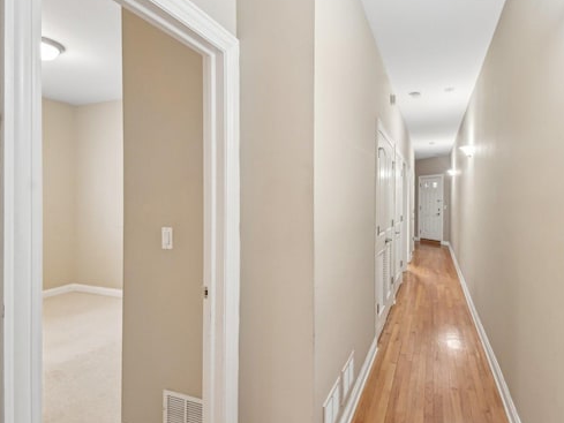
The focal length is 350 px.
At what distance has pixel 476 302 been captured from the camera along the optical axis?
359 centimetres

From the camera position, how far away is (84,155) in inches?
211

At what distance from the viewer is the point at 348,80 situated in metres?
2.11

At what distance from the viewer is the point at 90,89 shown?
4655 millimetres

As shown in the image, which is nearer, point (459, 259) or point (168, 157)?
point (168, 157)

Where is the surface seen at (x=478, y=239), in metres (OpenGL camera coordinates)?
(2.05, -0.29, -3.53)

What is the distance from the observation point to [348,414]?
209 centimetres

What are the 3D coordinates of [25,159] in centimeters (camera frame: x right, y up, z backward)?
(-56, 11, -83)

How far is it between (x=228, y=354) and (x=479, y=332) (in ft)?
9.26

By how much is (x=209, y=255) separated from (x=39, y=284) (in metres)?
0.76

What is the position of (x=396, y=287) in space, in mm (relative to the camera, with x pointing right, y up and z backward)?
(1582, -1049, -4746)

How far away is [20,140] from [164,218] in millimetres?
1097

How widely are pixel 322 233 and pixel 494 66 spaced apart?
236cm

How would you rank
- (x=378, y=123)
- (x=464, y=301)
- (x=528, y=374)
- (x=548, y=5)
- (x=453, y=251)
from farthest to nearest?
(x=453, y=251) → (x=464, y=301) → (x=378, y=123) → (x=528, y=374) → (x=548, y=5)

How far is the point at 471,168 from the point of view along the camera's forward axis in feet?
13.8

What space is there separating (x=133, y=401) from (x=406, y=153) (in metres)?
5.93

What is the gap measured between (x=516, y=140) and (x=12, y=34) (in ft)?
7.57

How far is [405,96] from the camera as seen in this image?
464 cm

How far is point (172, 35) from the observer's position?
1387mm

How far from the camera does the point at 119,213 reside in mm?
5065

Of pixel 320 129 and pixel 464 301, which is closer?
pixel 320 129

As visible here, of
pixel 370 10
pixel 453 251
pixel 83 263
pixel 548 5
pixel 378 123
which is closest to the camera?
pixel 548 5

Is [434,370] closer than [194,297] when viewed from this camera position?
No
